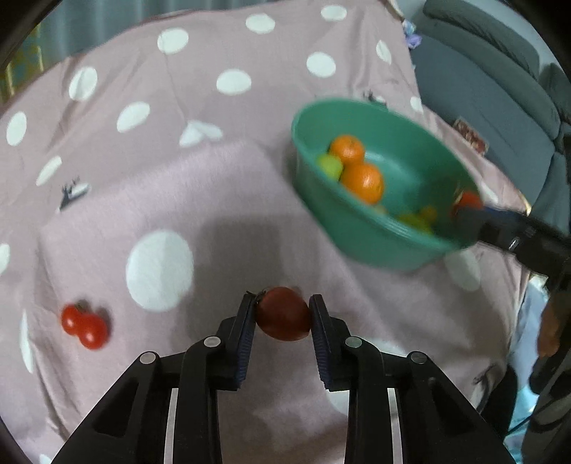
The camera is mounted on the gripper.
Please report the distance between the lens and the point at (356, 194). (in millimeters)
193 millimeters

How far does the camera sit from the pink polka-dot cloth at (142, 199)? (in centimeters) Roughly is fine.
18 centimeters

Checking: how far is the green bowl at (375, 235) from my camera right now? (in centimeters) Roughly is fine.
13 centimeters

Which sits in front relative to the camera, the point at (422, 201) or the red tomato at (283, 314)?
the red tomato at (283, 314)

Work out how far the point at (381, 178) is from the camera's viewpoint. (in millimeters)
196 millimeters

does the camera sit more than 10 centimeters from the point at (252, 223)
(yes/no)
yes

